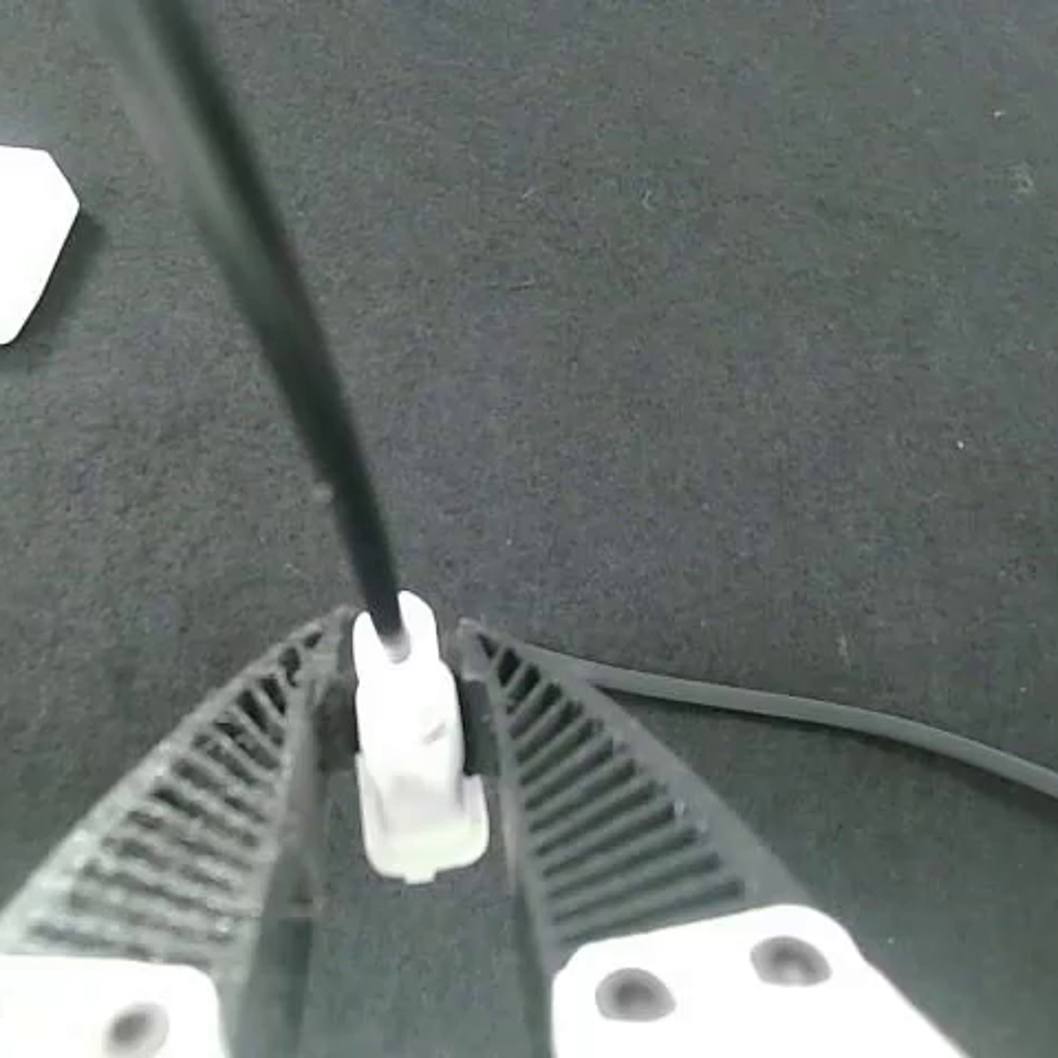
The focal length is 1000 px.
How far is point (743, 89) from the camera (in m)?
0.281
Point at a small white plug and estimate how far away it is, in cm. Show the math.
Pixel: (411, 774)
Edge pixels: (361, 744), (461, 730)
Size in the image = √((461 - 361)² + (744 - 730)²) = 101 px
Physical size ≈ 1.2 cm
Depth = focal length · physical size / size in the image = 1000 · 1.2 / 101 = 11.9 cm
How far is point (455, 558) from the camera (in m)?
0.222
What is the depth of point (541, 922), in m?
0.084
